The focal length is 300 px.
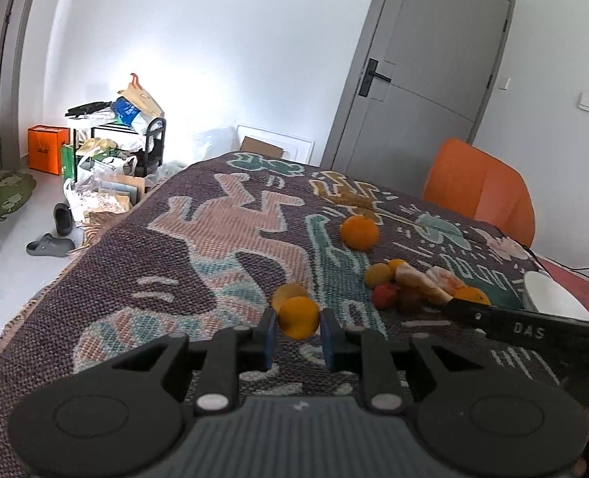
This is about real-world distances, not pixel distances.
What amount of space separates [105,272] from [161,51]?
180.9 cm

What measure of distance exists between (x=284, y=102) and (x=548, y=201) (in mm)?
1456

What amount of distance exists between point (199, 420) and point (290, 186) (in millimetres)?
400

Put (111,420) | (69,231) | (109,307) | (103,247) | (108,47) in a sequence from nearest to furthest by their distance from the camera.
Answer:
(111,420) → (109,307) → (103,247) → (69,231) → (108,47)

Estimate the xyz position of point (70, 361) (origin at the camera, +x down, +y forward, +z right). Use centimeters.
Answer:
(7.2, 12.8, -13.5)

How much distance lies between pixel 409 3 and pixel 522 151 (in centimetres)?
103.8

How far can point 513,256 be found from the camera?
0.461m

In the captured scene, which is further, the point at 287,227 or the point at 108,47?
the point at 108,47

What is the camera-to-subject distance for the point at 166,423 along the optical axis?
0.159 feet

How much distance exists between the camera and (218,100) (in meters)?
1.573

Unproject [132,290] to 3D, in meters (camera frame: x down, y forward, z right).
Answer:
(0.038, 0.194, -0.120)

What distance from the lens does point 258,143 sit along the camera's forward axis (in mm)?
1660

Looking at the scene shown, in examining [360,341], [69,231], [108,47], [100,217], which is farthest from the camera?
[108,47]

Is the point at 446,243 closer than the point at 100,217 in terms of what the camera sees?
No

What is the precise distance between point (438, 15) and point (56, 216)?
7.965 feet

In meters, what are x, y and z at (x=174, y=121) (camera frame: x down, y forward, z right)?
(-0.735, 1.637, -0.749)

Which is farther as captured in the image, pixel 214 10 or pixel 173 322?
pixel 214 10

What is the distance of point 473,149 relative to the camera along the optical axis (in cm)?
78.5

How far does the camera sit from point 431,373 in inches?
2.64

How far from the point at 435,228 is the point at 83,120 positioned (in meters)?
1.949

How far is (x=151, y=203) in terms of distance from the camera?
0.306 metres

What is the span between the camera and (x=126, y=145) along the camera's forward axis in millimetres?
1498

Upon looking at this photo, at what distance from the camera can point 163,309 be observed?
0.189 metres
